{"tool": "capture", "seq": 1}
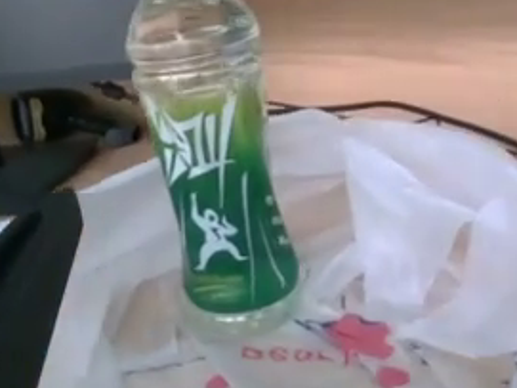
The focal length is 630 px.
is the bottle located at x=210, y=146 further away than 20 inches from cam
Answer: no
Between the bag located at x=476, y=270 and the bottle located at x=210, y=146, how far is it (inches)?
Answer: 5.7
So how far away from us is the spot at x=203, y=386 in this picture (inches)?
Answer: 12.6
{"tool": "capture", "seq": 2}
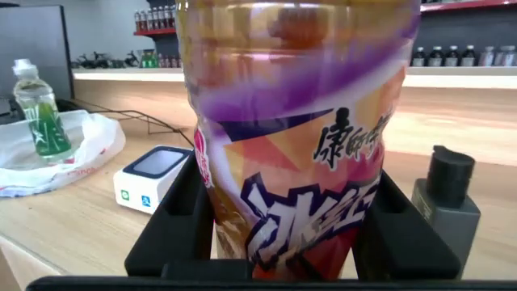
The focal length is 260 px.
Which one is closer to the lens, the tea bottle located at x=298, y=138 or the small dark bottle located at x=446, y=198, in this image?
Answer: tea bottle
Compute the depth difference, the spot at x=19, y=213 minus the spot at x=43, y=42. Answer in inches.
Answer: -15.2
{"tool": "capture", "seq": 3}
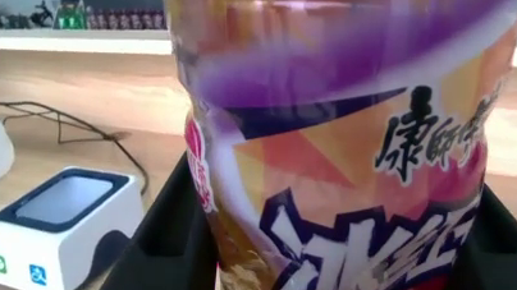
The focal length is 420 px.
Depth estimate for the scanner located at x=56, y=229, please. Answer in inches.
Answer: 13.6
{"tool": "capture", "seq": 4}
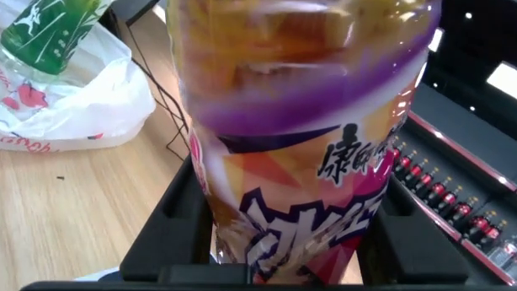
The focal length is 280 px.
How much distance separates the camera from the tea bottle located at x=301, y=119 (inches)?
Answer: 2.3
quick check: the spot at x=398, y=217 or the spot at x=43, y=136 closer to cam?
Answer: spot at x=398, y=217
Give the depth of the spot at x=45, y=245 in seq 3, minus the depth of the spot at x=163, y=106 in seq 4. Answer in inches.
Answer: -10.0
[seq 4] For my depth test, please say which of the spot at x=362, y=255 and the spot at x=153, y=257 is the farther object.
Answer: spot at x=362, y=255
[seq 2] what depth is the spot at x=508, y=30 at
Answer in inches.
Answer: 58.0
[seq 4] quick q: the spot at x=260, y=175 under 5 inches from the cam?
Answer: yes
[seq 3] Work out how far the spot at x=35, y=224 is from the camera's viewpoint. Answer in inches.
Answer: 14.1
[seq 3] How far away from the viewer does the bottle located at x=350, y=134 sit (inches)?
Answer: 2.4
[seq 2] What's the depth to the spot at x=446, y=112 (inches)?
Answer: 18.8
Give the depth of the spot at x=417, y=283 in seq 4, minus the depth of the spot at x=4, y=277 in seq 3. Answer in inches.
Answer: -11.7
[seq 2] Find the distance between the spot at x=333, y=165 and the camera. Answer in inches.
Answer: 2.7
